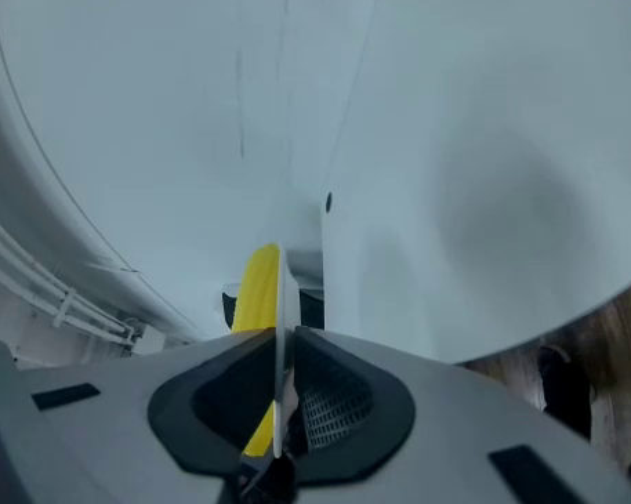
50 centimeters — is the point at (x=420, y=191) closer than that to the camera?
yes
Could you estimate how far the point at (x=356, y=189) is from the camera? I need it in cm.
About 41.7 centimeters from the camera.
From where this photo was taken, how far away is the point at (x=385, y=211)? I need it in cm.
29.8 centimeters or so.
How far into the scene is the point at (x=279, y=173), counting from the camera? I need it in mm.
Approximately 684 millimeters.
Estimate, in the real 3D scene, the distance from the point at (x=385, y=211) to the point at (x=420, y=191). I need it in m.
Best guess: 0.080 meters.
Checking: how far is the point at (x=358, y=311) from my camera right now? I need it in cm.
I'd estimate 36.1 centimeters.
